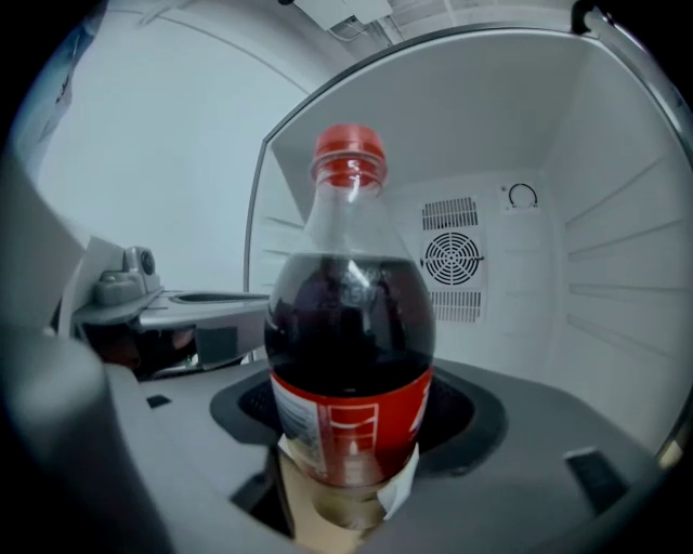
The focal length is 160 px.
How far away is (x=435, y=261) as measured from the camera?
240 mm

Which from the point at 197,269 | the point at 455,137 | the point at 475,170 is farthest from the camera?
the point at 197,269

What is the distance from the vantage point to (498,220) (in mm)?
182

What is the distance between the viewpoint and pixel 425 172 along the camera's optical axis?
22.1cm

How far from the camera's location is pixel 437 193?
0.235 m

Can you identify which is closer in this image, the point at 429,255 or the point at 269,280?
the point at 269,280

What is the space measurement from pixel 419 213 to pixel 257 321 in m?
0.276

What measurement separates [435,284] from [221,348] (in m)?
0.268

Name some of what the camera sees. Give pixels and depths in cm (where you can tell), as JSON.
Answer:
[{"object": "round fan grille", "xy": [454, 259], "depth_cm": 22.1}, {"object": "cola bottle", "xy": [349, 326]}]

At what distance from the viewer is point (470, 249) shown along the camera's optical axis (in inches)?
8.16

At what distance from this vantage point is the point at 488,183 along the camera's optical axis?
18.5 centimetres

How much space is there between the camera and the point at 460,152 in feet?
0.531

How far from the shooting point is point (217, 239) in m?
0.407

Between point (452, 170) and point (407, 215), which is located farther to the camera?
point (407, 215)

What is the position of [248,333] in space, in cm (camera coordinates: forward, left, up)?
(8.1, 5.7, -3.3)

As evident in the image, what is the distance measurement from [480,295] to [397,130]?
24.6 centimetres

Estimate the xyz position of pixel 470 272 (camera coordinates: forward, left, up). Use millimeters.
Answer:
(209, -178, 5)

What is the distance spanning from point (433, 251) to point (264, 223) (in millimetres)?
245
